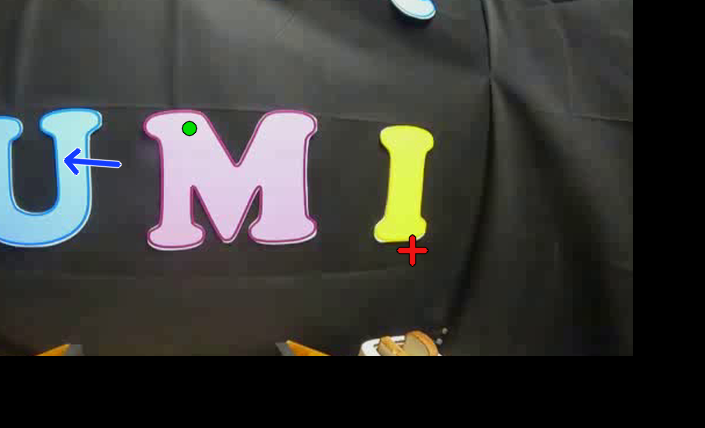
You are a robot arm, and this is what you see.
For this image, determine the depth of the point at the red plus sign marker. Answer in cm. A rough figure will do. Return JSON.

{"value_cm": 93}

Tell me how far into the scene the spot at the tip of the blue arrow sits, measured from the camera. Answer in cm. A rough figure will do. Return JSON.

{"value_cm": 64}

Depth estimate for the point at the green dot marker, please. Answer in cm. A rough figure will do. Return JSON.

{"value_cm": 73}

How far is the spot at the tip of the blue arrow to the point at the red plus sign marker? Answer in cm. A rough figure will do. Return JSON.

{"value_cm": 83}

